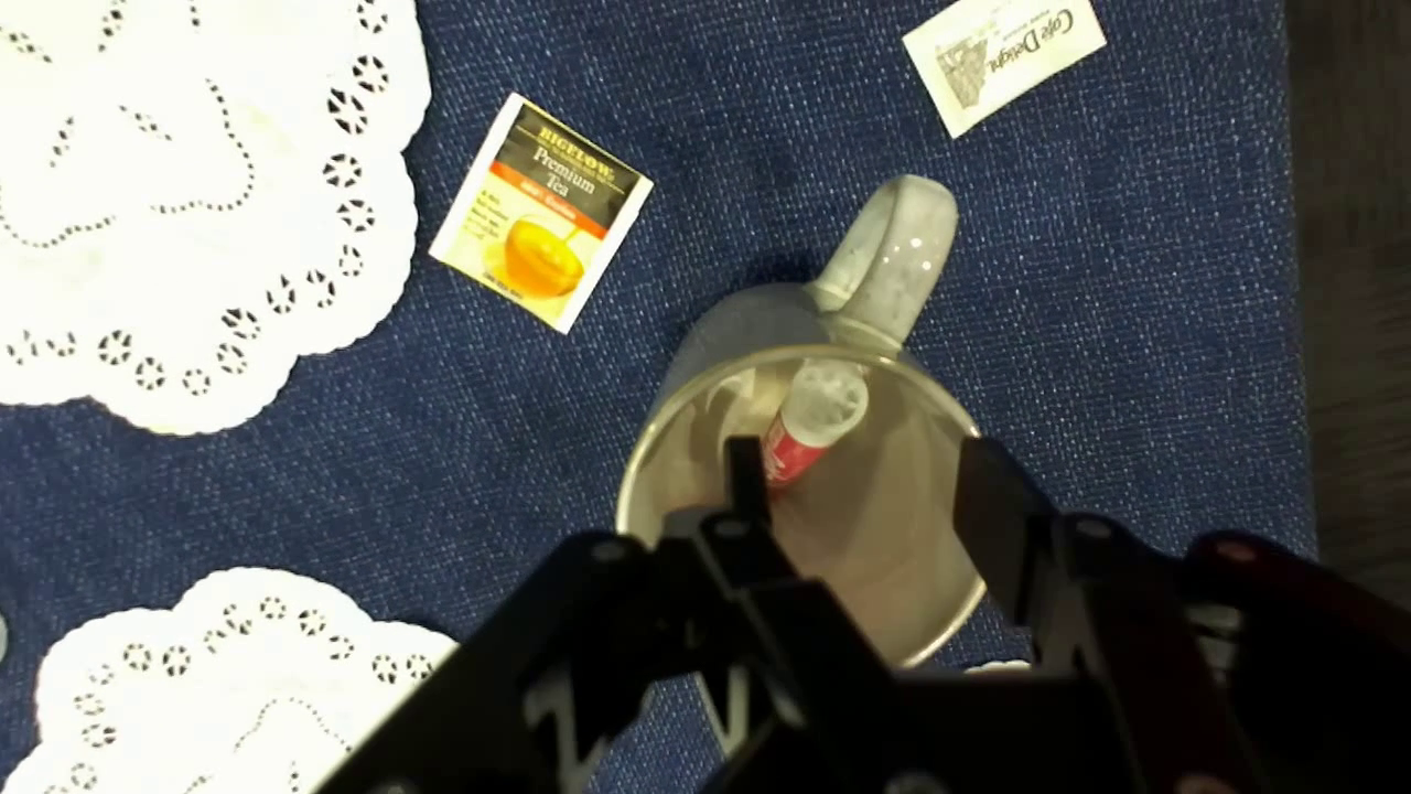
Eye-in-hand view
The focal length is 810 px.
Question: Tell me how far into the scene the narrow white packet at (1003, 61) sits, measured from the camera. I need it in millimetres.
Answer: Approx. 269 mm

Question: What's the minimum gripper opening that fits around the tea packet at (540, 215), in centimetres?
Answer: Approx. 5.7 cm

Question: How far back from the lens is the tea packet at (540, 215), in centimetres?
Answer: Approx. 28.4 cm

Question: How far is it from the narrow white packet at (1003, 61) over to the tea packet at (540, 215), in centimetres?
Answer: Approx. 16.5 cm

